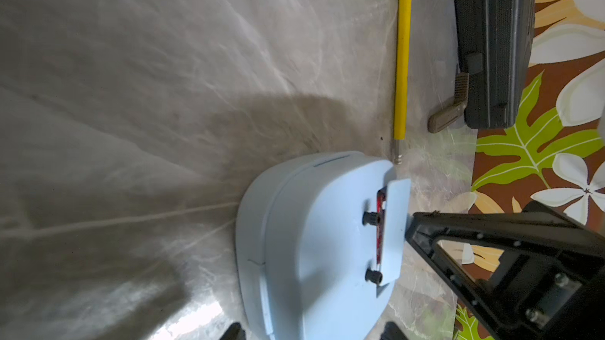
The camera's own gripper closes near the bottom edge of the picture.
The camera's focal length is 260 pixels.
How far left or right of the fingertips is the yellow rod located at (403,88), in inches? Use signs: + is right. 2.9
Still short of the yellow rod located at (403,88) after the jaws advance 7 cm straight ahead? yes
